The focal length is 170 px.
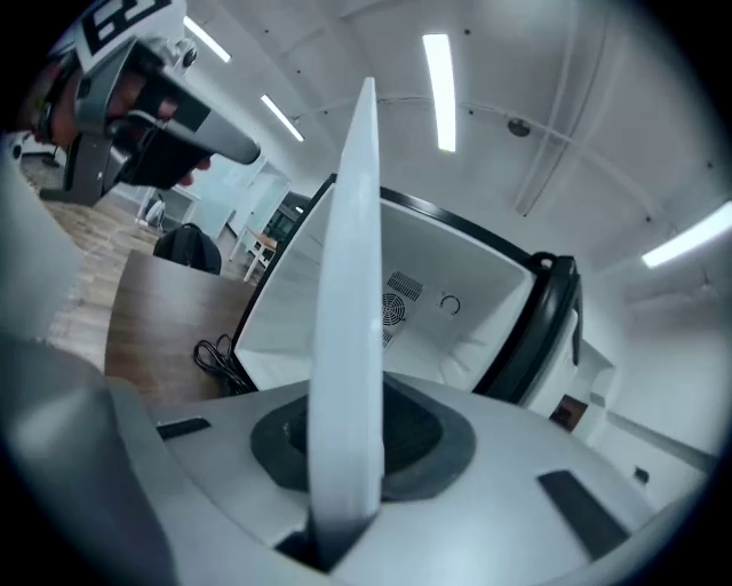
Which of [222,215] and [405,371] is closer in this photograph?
[405,371]

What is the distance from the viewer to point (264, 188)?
11.848 feet

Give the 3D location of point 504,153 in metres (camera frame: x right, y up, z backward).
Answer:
(1.794, 1.802, -1.545)

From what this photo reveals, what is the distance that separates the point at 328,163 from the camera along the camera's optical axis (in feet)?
11.775

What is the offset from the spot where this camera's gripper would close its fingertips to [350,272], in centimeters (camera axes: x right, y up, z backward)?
(0.0, 6.0, 3.7)

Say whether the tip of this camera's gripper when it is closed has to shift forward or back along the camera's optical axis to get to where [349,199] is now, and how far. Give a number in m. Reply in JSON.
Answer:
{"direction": "back", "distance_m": 0.021}

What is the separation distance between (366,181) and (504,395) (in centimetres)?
23.0

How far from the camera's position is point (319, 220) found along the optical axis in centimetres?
32.3

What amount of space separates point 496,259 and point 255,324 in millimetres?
416

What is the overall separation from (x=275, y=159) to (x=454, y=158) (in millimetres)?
3899

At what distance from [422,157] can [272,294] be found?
11.355 feet

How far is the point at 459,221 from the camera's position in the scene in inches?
8.61

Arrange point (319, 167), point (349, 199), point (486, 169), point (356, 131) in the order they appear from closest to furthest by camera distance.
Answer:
point (349, 199) < point (356, 131) < point (486, 169) < point (319, 167)

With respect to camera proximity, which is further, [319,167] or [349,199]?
[319,167]

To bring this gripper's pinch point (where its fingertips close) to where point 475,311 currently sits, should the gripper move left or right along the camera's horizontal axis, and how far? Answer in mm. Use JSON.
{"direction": "right", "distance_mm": 228}

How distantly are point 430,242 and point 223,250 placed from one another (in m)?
4.120

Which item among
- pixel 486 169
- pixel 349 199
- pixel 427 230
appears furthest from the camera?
pixel 486 169

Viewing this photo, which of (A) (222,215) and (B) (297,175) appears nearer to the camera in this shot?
(A) (222,215)

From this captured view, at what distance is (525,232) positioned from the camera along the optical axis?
6.597 feet

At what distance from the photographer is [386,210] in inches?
10.78

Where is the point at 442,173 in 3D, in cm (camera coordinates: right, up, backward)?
(129.6, 206.9, -255.8)

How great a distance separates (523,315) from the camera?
0.549 feet

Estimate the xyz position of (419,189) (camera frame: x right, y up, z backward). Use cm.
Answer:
(89.2, 178.1, -270.7)

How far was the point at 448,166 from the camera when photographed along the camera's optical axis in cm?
239.7

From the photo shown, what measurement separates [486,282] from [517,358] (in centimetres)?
14.5

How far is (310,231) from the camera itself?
322mm

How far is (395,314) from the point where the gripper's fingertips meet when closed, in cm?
32.4
